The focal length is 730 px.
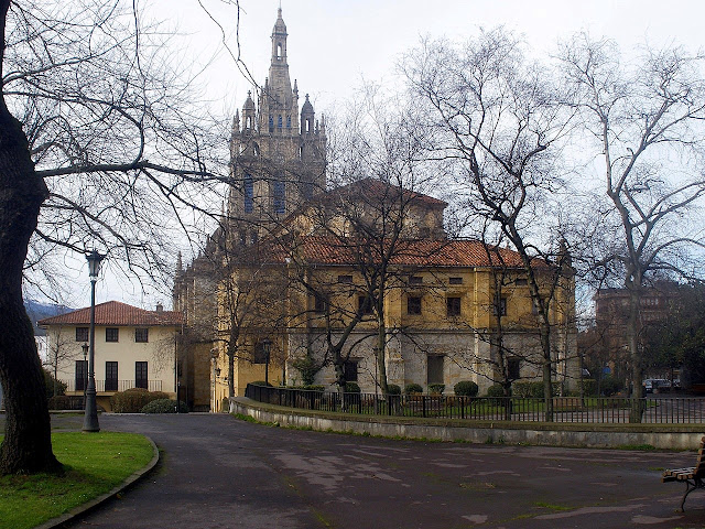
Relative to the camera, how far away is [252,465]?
13867 millimetres

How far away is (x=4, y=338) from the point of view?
9.59 m

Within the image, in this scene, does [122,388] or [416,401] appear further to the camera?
[122,388]

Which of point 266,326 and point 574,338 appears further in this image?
point 574,338

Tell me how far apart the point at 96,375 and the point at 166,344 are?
55.9 ft

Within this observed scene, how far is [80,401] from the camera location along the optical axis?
4891cm

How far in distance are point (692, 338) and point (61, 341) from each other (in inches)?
1811

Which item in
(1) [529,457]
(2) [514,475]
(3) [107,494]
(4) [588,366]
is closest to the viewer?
(3) [107,494]

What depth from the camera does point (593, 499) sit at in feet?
33.7

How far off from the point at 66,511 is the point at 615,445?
41.5 feet

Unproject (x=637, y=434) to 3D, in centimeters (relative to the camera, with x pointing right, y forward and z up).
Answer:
(657, 1683, -393)

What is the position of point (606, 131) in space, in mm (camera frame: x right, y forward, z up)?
(7247, 20812, 3788)

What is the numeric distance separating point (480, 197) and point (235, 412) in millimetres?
15384

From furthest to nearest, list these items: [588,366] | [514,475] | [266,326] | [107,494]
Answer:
[588,366] → [266,326] → [514,475] → [107,494]

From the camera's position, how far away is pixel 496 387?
45.8 m

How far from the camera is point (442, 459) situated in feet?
48.8

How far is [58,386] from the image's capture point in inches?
2032

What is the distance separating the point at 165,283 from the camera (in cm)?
1053

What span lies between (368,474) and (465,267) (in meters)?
36.9

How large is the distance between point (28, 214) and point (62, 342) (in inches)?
1939

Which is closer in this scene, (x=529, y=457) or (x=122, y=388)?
(x=529, y=457)

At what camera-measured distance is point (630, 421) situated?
18250 mm

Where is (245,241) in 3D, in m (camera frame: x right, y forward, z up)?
(-1.73, 11.75, 0.36)
